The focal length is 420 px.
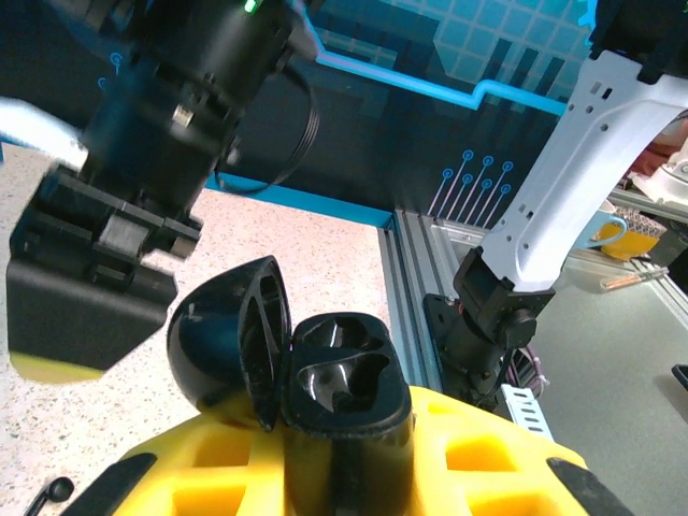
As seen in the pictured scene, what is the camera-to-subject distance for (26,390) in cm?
33.7

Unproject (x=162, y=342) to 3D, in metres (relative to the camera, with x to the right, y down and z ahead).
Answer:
(-0.176, 0.083, 0.406)

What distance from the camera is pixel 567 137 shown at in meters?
0.32

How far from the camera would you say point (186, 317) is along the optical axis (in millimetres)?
65

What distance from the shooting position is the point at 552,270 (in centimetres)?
37.5

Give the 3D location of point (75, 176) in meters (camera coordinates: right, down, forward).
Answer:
(-0.108, -0.032, 0.167)

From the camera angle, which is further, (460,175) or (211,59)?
(460,175)

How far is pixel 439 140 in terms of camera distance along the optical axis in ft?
2.16

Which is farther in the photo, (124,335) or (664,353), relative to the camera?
(664,353)

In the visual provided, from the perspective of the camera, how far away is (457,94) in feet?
2.01

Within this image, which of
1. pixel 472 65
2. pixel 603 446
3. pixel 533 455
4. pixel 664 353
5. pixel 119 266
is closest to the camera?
pixel 533 455

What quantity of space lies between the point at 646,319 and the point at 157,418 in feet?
2.44

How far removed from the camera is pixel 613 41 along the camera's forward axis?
0.29 m

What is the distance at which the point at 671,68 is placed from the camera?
0.26m

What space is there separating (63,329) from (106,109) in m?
0.09

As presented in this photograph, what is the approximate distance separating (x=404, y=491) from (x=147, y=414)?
35.1 cm

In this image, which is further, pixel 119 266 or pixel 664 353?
pixel 664 353

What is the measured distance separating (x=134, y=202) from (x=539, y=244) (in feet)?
1.02

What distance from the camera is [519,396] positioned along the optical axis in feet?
1.57

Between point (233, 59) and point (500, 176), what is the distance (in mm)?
609

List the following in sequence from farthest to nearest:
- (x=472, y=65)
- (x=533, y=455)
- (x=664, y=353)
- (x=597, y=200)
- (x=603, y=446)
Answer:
(x=664, y=353) > (x=472, y=65) > (x=603, y=446) > (x=597, y=200) > (x=533, y=455)

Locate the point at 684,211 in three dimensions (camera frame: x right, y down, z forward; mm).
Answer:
(926, -126, 1126)

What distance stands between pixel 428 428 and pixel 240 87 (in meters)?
0.17
